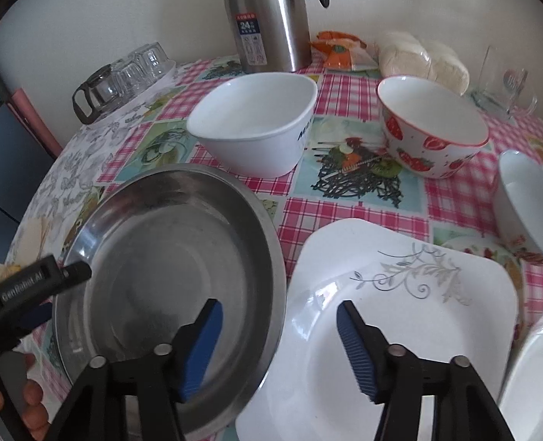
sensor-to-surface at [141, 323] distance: 163 millimetres
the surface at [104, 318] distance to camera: 168 millimetres
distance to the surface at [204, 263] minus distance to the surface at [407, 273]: 44 millimetres
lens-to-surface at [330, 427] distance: 100 millimetres
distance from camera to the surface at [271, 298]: 127 millimetres
